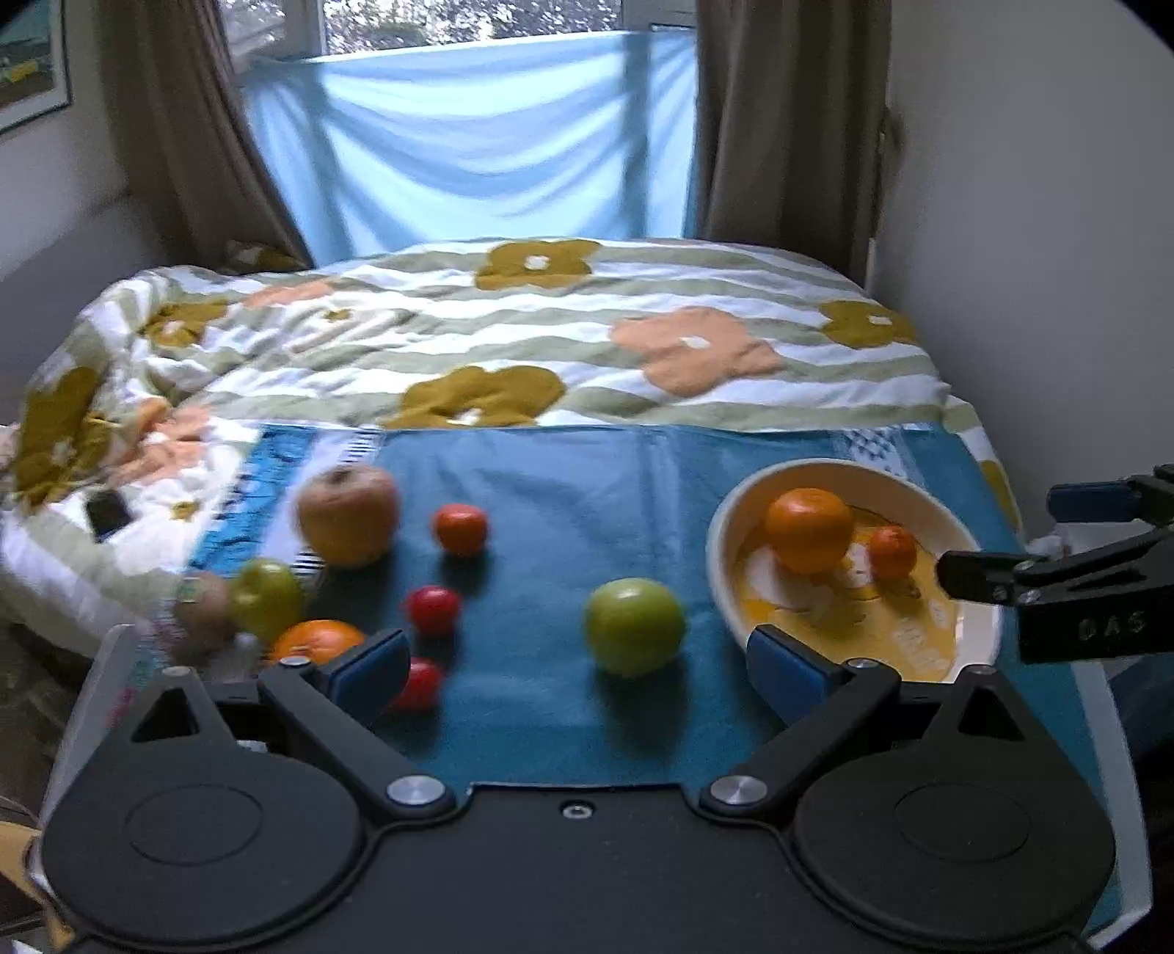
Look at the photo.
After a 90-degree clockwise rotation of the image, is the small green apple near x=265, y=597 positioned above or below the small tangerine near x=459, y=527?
Above
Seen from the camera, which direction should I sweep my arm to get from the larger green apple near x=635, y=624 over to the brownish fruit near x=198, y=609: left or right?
Left
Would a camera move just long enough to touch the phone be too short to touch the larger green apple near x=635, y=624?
No
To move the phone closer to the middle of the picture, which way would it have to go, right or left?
Right
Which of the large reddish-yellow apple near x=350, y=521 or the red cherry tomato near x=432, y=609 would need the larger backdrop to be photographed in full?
The large reddish-yellow apple
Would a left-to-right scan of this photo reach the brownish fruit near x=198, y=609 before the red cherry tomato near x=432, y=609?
Yes
